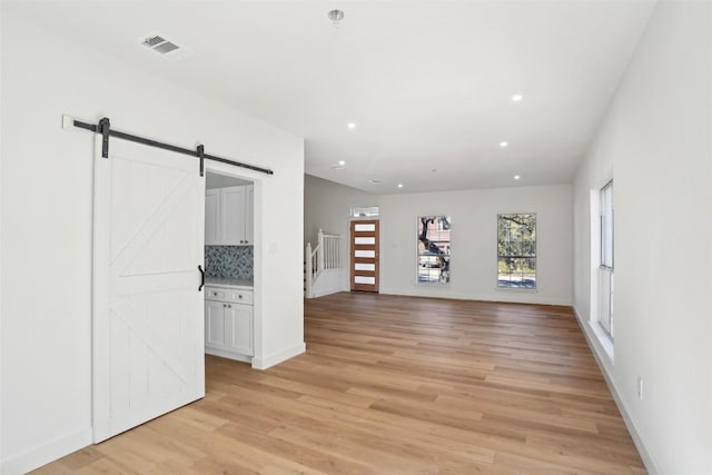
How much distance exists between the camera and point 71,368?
8.35ft

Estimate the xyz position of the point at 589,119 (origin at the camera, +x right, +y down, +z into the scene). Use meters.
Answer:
(2.45, -1.24, 4.09)

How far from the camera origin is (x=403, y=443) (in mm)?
2664

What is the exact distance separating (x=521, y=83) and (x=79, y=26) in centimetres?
318

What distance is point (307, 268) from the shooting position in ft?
31.2

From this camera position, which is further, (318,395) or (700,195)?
(318,395)

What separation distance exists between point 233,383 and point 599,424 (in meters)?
3.15

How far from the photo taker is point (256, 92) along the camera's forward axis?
11.2ft

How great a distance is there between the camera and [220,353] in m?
4.66

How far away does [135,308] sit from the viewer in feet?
9.64

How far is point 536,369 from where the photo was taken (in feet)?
13.8

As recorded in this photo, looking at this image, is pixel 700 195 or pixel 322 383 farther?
pixel 322 383

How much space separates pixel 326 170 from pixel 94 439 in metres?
5.11

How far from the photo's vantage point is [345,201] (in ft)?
35.7

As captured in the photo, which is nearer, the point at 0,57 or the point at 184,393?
the point at 0,57

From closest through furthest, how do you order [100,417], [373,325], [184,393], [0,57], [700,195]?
1. [700,195]
2. [0,57]
3. [100,417]
4. [184,393]
5. [373,325]

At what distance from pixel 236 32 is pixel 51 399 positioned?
2580 millimetres

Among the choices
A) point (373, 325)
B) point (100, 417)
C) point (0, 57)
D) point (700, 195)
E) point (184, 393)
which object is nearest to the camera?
point (700, 195)

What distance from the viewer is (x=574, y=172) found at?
282 inches

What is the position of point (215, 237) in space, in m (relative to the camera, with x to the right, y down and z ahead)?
(-1.87, 0.00, 5.17)

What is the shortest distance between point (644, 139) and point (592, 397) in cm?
226

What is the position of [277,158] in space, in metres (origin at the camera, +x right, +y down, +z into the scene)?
(-0.89, -0.90, 4.41)

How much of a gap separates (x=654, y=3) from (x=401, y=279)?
8463mm
